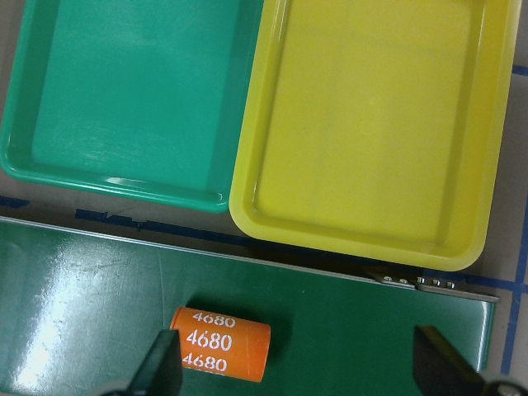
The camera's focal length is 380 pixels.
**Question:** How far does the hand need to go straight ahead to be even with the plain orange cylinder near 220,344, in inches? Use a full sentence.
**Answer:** Moving straight along its axis, the tool tip reaches the level of the plain orange cylinder near 220,344 after 6in.

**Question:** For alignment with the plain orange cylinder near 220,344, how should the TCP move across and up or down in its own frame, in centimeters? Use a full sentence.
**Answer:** To line the gripper up with the plain orange cylinder near 220,344 in its own frame, it should move 5cm left and 8cm down.

